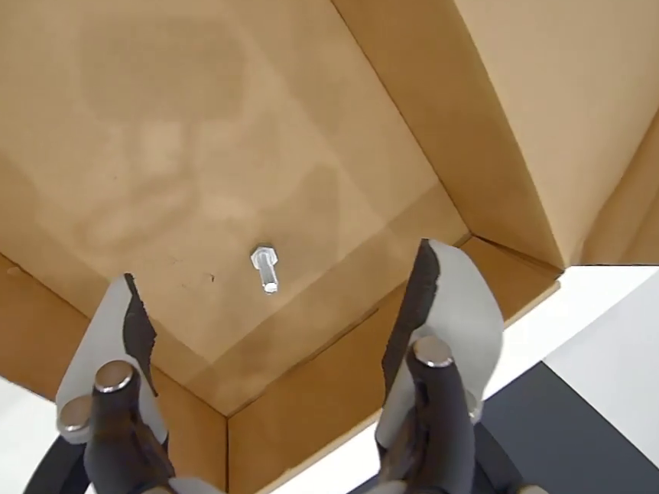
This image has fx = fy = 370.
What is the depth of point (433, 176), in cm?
20.2
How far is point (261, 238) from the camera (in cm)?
20.3
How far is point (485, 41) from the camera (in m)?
0.118
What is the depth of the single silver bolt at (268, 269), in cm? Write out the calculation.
True size ≈ 2.8 cm
Endpoints: (258, 245), (278, 291)
Size in the image = √((278 - 258)² + (291 - 245)²) = 50 px
Depth = focal length · true size / size in the image = 370 · 2.8 / 50 = 20.7 cm
